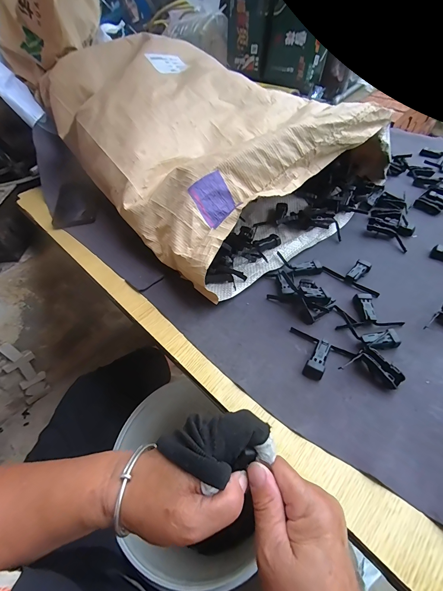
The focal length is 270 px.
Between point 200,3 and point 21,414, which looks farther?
point 200,3

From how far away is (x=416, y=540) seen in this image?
0.215m

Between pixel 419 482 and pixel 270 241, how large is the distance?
334 millimetres

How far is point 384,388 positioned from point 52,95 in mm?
787

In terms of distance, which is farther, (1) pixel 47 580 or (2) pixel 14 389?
(2) pixel 14 389

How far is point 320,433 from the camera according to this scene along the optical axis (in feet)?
0.878

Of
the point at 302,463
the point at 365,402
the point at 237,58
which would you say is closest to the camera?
the point at 302,463

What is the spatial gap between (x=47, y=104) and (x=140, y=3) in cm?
184.7

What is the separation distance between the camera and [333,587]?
0.164 m

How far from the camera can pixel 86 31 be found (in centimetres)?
63.0

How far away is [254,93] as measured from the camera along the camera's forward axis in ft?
1.802

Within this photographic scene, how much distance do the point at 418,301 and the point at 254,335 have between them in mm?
227

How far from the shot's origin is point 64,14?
0.553 m

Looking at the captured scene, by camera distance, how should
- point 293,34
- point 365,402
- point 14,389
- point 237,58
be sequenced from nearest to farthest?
point 365,402
point 14,389
point 293,34
point 237,58

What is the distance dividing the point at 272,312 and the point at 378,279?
169 mm

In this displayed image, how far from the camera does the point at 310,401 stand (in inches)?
11.41

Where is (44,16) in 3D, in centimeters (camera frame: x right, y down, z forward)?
(-32.0, -50.4, 49.5)

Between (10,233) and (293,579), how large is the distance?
0.730 metres

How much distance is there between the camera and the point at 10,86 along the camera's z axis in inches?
21.97

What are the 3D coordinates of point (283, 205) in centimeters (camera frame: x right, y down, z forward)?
(11.1, -16.2, 49.3)

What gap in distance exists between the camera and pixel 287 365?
0.318 m

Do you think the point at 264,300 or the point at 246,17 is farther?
the point at 246,17

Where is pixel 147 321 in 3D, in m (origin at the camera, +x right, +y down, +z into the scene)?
(-0.101, 0.035, 0.371)
